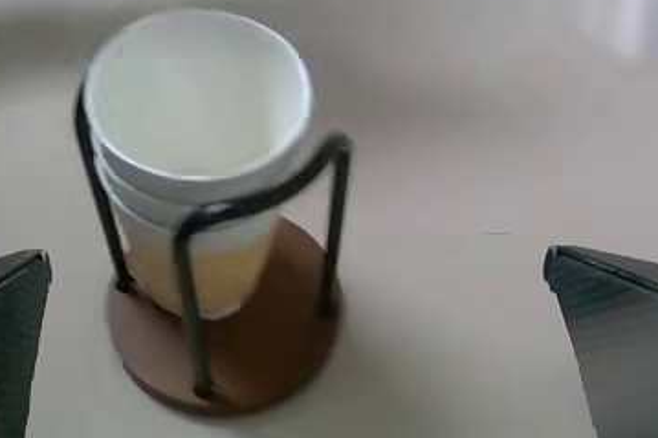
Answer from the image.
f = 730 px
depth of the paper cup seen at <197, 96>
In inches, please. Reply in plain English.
The distance between the lens and the paper cup seen at <197, 96> is 9.8 inches.
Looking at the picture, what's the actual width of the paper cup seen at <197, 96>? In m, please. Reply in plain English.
The paper cup seen at <197, 96> is roughly 0.069 metres across.
